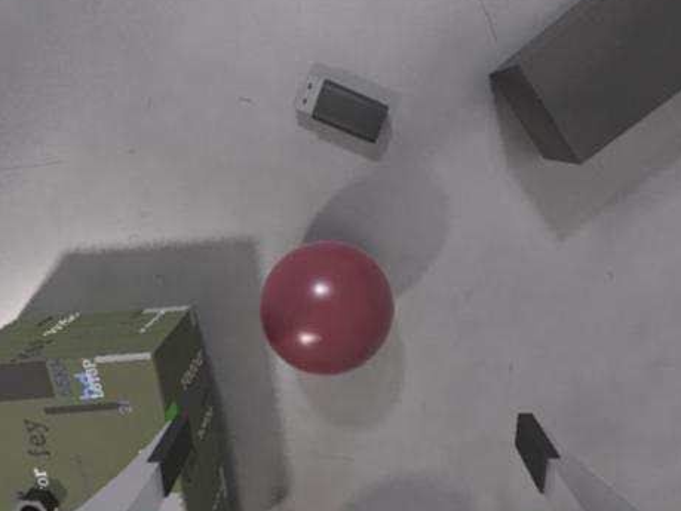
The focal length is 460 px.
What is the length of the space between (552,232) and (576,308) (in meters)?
0.042

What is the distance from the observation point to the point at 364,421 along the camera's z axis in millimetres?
241

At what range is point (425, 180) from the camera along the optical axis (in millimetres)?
207

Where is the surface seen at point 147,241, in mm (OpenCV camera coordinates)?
(-89, -6, 215)

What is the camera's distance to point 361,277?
172 mm

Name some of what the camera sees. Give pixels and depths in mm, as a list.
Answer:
- nut [31,510]: 193 mm
- plug [340,107]: 190 mm
- ball [327,308]: 165 mm
- box [85,430]: 185 mm
- block [641,36]: 160 mm

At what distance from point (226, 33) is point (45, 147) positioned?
9.4cm

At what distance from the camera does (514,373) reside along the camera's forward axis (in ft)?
0.766

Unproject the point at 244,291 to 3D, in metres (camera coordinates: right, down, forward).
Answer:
(-0.046, 0.018, 0.221)

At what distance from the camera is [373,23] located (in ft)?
0.621

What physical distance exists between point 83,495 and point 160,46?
190mm

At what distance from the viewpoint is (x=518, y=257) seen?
0.217m

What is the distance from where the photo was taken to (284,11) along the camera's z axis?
0.188m

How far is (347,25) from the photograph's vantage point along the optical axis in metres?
0.190
